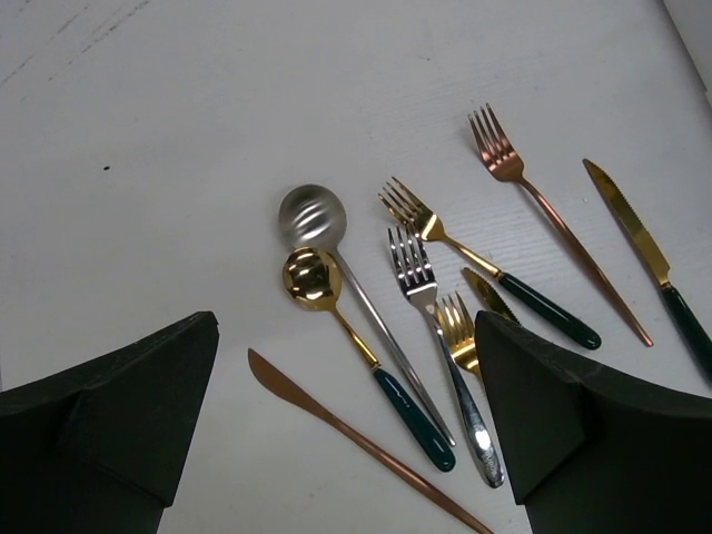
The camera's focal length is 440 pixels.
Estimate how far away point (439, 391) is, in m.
0.306
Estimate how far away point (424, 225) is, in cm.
32.7
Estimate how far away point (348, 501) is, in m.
0.292
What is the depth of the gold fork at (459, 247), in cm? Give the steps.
Real span ~ 18.8 cm
Edges: (384, 189), (591, 349)
Apparent span = sqrt((591 - 384)**2 + (349 - 189)**2) = 262 px
Distance from the camera = focal length * real span / apparent span = 440 * 18.8 / 262 = 31.6 cm
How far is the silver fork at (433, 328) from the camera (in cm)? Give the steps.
Real span ~ 19.1 cm
Edges: (398, 227), (488, 484)
Apparent span = sqrt((488 - 398)**2 + (484 - 227)**2) = 272 px
Distance from the camera = focal length * real span / apparent span = 440 * 19.1 / 272 = 30.9 cm
